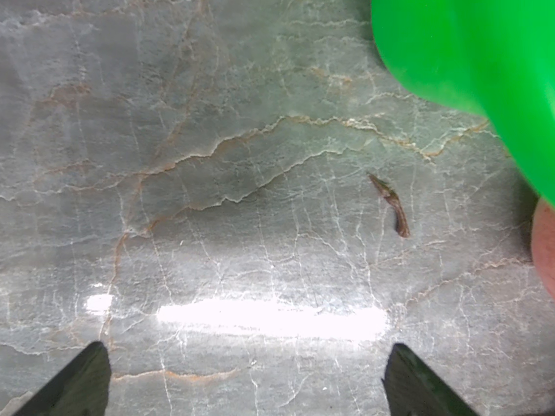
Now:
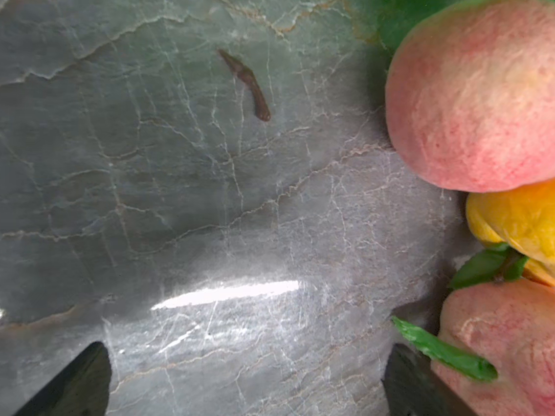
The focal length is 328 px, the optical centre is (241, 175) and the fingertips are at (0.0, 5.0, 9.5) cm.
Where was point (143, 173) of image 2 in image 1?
[295, 274]
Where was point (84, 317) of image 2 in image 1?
[240, 378]
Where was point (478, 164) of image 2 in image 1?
out of view
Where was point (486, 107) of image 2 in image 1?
out of view
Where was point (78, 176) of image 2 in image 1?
[248, 274]
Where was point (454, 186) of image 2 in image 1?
out of view
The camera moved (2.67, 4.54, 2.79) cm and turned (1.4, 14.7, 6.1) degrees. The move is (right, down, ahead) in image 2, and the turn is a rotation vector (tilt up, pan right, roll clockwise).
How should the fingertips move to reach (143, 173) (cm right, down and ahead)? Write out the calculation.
Same point in image 1: (295, 274)
Lens distortion: small, but non-square pixels can throw off triangulation
Estimated depth ≈ 12.0 cm
Right of the camera = (x − centre x) × depth / focal length = (143 − 241) × 12.0 / 328 = -3.6 cm
Down from the camera = (y − centre y) × depth / focal length = (173 − 175) × 12.0 / 328 = -0.1 cm
From the fingertips = (right, down, depth) − fingertips = (-3.6, -0.1, 12.0) − (0.0, 5.0, 9.5) = (-3.6, -5.1, 2.5) cm
Would the fingertips close on that exact spot? no
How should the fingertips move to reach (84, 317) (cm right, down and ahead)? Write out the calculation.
Same point in image 1: (240, 378)
Lens distortion: small
With the camera's turn undone = (240, 378) rotated by (-1.4, -14.7, -6.1) degrees = (177, 398)
Parallax in x = 177 − 84 = 93 px
Pixels from centre = 177 − 241 = -64 px
Depth = (focal length × move right − pixels from centre × move ahead) / parallax = (328 × 2.67 − (-64) × 2.79) / 93 = (875.76 − (-178.56)) / 93 = 1054.32 / 93 = 11.3 cm
Right of the camera ≈ -5.5 cm
Down from the camera ≈ 4.6 cm
From the fingertips = (right, down, depth) − fingertips = (-5.5, 4.6, 11.3) − (0.0, 5.0, 9.5) = (-5.5, -0.4, 1.8) cm
Would the fingertips close on that exact spot? no
